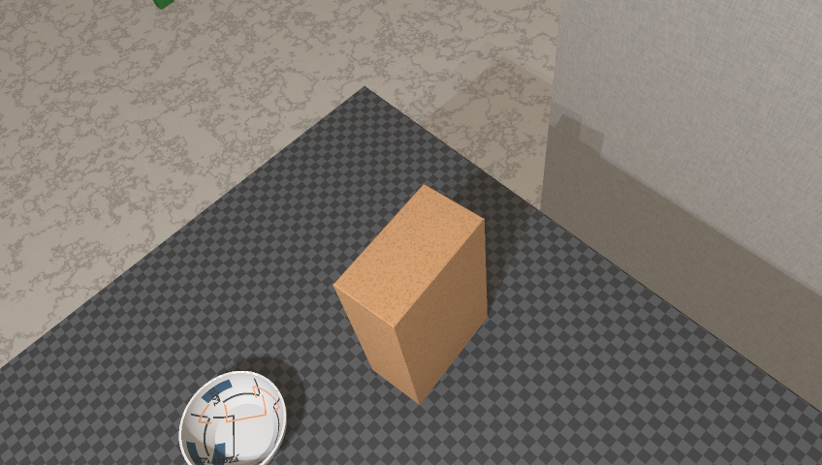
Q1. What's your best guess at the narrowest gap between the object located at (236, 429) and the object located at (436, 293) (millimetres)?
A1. 70

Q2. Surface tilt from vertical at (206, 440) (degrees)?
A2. 43

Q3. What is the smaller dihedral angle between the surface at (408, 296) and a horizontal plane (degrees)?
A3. 1

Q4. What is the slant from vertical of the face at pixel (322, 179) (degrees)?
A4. 90

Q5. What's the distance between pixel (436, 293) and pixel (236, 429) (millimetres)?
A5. 218

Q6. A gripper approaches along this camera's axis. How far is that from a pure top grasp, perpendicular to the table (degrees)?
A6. 32

